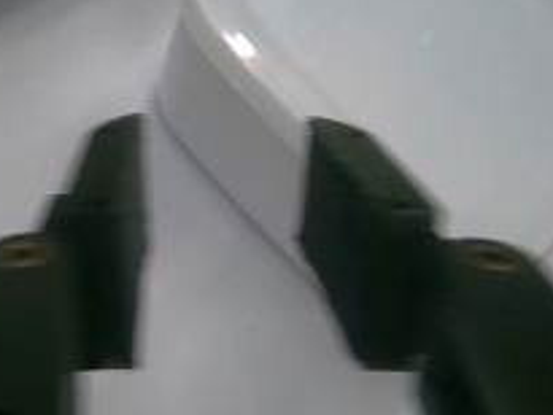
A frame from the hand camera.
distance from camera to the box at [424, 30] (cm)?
Depth: 17.8 cm.
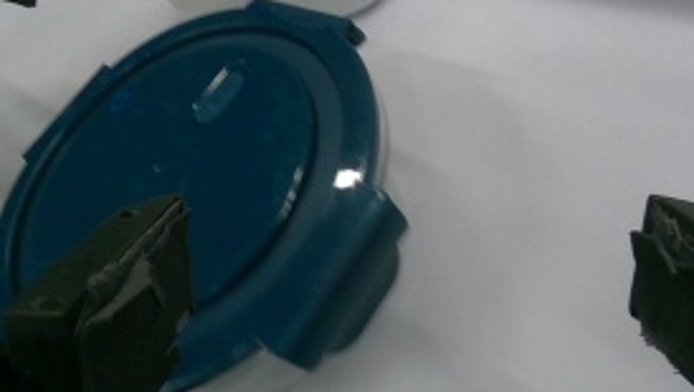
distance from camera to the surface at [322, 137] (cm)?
Depth: 16.5 cm.
